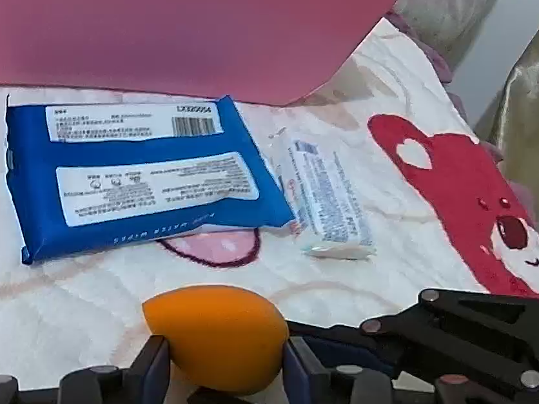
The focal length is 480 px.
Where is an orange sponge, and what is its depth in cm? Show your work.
Position in the image: (225, 334)
Opposite edges: (200, 386), (223, 285)
Size in pixels = sqrt((223 - 200)**2 + (386 - 285)**2) = 104 px
Physical size ~ 3.6 cm
Distance from the camera = focal length * physical size / size in pixels = 480 * 3.6 / 104 = 16.6 cm
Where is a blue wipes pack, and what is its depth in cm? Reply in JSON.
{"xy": [97, 174], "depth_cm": 20.6}
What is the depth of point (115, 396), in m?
0.103
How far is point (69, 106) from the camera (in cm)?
21.5
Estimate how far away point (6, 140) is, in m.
0.209
